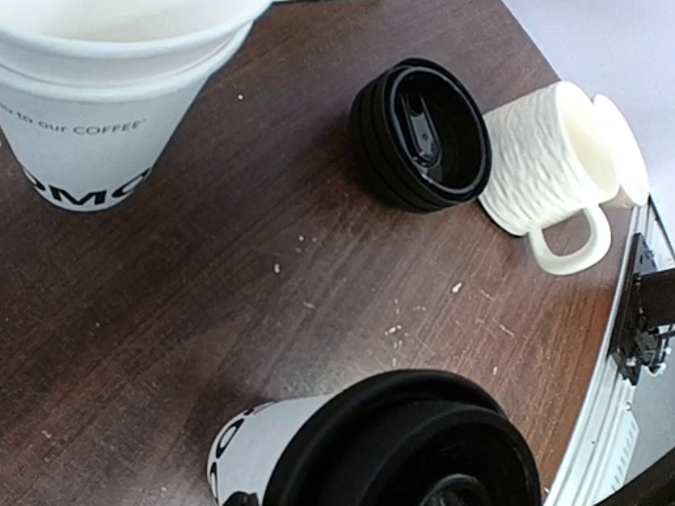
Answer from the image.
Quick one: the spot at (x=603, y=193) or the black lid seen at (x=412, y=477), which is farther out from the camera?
The spot at (x=603, y=193)

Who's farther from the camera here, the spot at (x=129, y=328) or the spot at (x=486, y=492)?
The spot at (x=129, y=328)

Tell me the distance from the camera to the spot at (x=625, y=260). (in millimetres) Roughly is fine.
Approx. 450mm

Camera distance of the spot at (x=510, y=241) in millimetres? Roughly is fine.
Approx. 323mm

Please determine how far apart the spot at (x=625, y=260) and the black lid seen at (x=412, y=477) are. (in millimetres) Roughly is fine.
Approx. 492mm

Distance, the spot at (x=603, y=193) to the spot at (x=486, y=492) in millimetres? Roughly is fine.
Approx. 239mm

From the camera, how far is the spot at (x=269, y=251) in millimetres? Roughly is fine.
Approx. 217mm

